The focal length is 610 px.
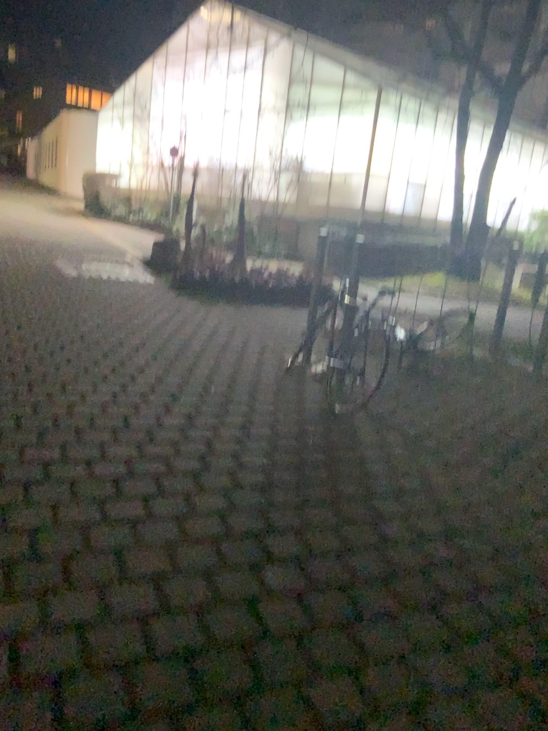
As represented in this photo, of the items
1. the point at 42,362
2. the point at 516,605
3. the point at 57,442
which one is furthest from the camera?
the point at 42,362

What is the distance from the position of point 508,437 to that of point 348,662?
2835mm

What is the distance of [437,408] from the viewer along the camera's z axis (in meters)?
4.89

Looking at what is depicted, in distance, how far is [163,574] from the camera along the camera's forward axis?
2316mm

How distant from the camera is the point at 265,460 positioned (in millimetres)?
3475

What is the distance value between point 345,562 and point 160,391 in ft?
7.15

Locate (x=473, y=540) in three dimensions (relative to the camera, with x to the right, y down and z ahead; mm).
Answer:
(970, 879, 2934)

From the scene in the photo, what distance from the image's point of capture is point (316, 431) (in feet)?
13.3

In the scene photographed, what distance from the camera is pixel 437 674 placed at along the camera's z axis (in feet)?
6.66

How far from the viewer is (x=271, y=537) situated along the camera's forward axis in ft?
8.81

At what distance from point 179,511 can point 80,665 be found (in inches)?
38.8

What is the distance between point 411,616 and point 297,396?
8.28 feet

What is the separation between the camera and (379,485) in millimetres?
3357

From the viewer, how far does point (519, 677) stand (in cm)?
208

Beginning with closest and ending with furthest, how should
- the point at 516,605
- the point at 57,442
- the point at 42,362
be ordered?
the point at 516,605, the point at 57,442, the point at 42,362

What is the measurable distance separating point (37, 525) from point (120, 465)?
0.66 metres

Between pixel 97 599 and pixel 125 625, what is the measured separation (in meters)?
0.16

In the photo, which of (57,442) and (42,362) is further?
(42,362)

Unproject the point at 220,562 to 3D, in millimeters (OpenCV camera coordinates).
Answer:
(-214, 824, 2443)

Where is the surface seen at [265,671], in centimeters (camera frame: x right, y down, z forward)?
(-2, 100, 194)

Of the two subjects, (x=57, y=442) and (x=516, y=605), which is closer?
(x=516, y=605)

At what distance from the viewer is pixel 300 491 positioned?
315cm
